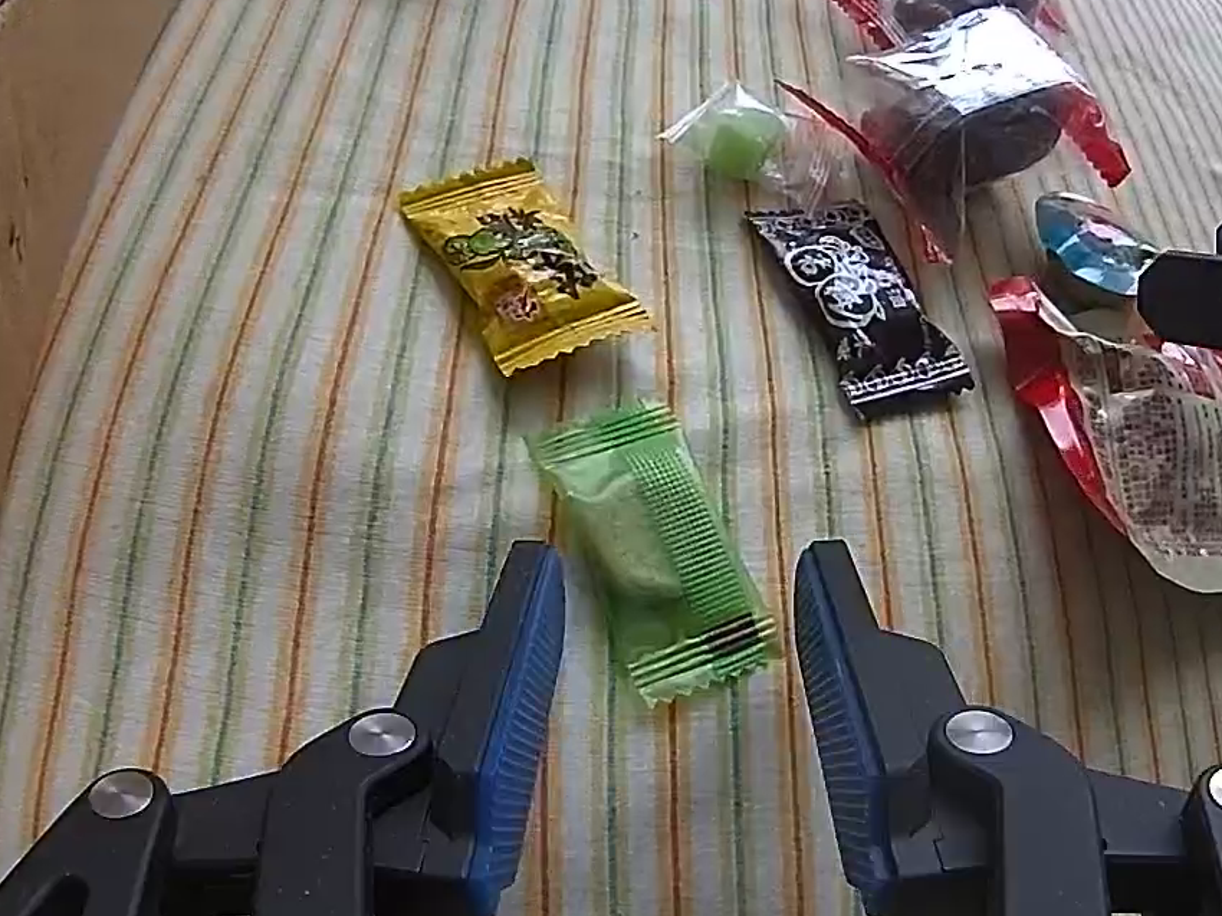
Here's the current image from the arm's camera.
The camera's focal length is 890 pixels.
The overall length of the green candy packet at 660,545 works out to 1.9 inches.
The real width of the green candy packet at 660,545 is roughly 0.9 inches.
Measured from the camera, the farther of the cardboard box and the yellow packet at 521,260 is the yellow packet.
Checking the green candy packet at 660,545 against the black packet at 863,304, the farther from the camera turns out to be the black packet.
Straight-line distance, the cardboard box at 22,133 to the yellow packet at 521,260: 3.3 inches.
